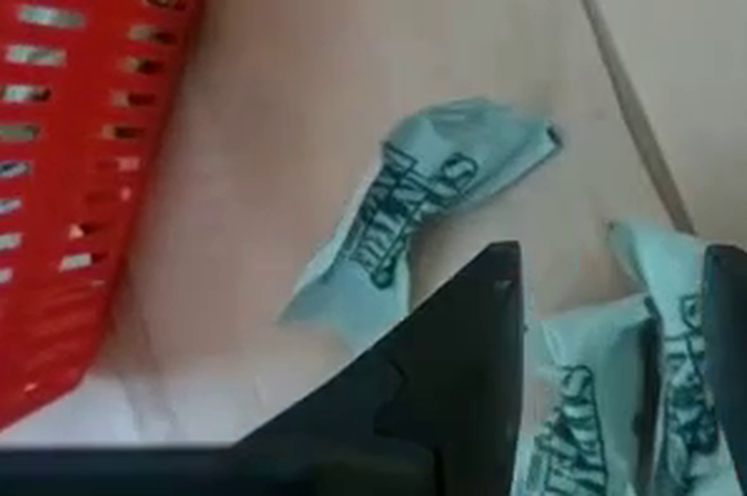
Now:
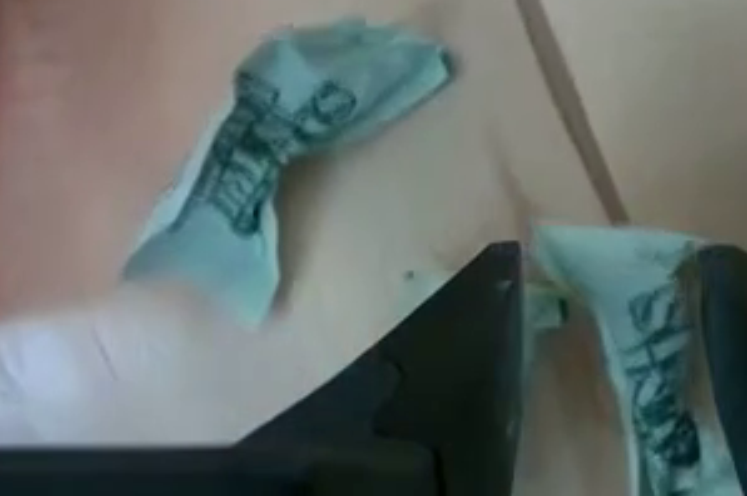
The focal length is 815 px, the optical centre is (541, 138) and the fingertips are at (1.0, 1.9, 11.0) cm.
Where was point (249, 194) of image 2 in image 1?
[387, 249]
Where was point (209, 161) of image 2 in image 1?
[357, 220]
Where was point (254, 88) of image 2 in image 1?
[396, 157]
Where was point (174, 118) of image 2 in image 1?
[327, 193]
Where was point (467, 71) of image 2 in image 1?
[570, 143]
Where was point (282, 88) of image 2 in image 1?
[418, 157]
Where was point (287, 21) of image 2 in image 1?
[425, 104]
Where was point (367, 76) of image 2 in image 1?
[487, 146]
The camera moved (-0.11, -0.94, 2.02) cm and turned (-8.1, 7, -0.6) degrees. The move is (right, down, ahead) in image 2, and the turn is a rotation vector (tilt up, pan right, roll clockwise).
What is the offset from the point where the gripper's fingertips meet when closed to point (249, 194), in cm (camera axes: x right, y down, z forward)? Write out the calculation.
Same point in image 1: (387, 249)
Lens distortion: small
Without the rotation = (387, 249) rotated by (8.1, -7, 0.6) degrees = (282, 132)
Disparity in y = 132 − 194 = -62 px
Pixels from centre = 132 − 138 = -6 px
Depth = (focal length × move down − pixels from centre × move ahead) ÷ disparity = (815 × (-0.94) − (-6) × 2.02) ÷ (-62) = (-766.1 − (-12.12)) ÷ (-62) = -753.98 ÷ (-62) = 12.2 cm
Right of the camera = (x − centre x) × depth ÷ focal length = (249 − 541) × 12.2 ÷ 815 = -4.4 cm
Down from the camera = (y − centre y) × depth ÷ focal length = (194 − 138) × 12.2 ÷ 815 = 0.8 cm
Offset = (right, down, depth) − fingertips = (-4.4, 0.8, 12.2) − (1.0, 1.9, 11.0) = (-5.4, -1.1, 1.2) cm
Is that point where the fingertips would close? no
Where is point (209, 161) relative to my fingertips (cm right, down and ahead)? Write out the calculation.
Same point in image 1: (357, 220)
Lens distortion: small
Without the rotation = (357, 220) rotated by (8.1, -7, 0.6) degrees = (249, 103)
Disparity in y = 103 − 161 = -58 px
Pixels from centre = 103 − 138 = -35 px
Depth = (focal length × move down − pixels from centre × move ahead) ÷ disparity = (815 × (-0.94) − (-35) × 2.02) ÷ (-58) = (-766.1 − (-70.7)) ÷ (-58) = -695.4 ÷ (-58) = 12.0 cm
Right of the camera = (x − centre x) × depth ÷ focal length = (209 − 541) × 12.0 ÷ 815 = -4.9 cm
Down from the camera = (y − centre y) × depth ÷ focal length = (161 − 138) × 12.0 ÷ 815 = 0.3 cm
Offset = (right, down, depth) − fingertips = (-4.9, 0.3, 12.0) − (1.0, 1.9, 11.0) = (-5.9, -1.6, 1.0) cm
Is that point where the fingertips would close? no
